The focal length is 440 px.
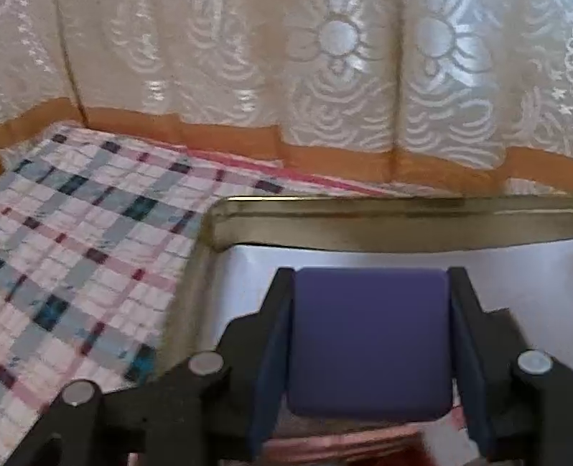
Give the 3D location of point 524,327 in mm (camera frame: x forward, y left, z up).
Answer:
(212, -127, -56)

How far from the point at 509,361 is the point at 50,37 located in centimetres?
44.0

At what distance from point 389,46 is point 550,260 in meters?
0.168

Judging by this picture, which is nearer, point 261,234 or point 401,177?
point 261,234

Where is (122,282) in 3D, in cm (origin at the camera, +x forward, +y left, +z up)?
(27.1, 10.7, -3.4)

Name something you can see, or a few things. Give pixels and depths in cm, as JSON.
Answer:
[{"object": "pink flat box", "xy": [344, 444], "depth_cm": 13.6}, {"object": "gold-rimmed tray", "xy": [426, 211], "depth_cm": 24.1}, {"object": "purple block", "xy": [370, 344], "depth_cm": 10.0}]

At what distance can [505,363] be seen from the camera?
7.7 cm

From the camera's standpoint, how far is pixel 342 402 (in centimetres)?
9.6

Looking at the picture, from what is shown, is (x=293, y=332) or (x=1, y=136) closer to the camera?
(x=293, y=332)

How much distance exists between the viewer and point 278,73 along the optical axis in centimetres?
28.9

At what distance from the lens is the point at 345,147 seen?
305mm

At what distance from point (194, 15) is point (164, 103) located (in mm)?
91

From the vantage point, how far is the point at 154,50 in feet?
1.044

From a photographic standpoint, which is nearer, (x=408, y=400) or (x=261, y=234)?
(x=408, y=400)

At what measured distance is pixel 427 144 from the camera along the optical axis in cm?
27.3

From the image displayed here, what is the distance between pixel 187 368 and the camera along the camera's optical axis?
0.280ft

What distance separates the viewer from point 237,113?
332 mm

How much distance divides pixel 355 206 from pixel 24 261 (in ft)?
0.796
